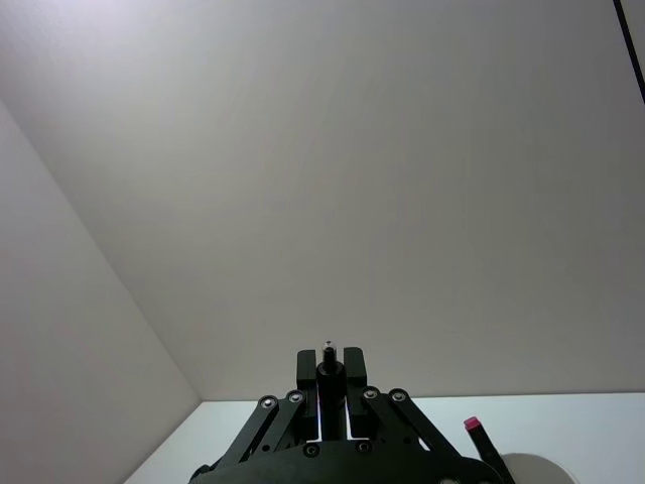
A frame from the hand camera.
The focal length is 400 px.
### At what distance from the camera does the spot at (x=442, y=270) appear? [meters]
0.514

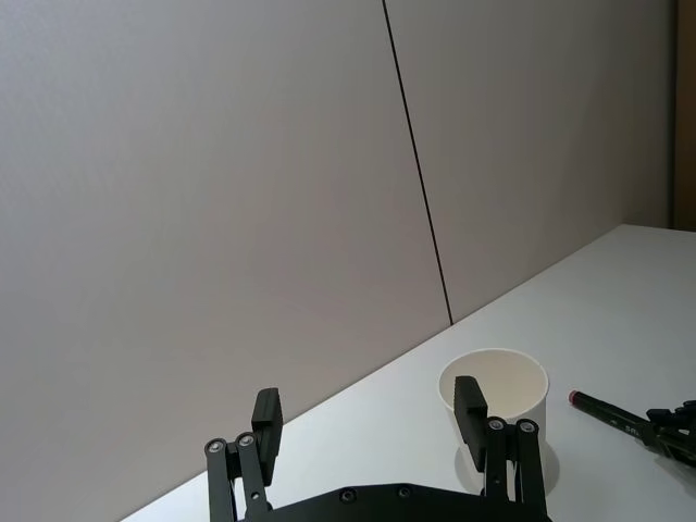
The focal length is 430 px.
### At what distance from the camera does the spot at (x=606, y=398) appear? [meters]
0.442

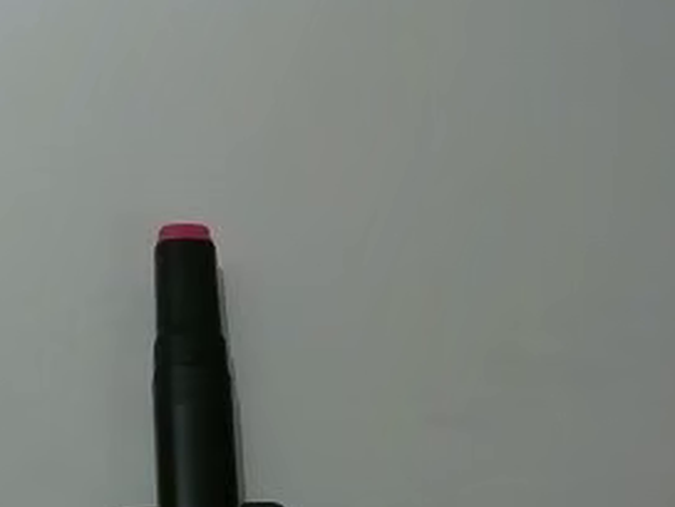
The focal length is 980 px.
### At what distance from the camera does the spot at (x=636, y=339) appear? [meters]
0.245

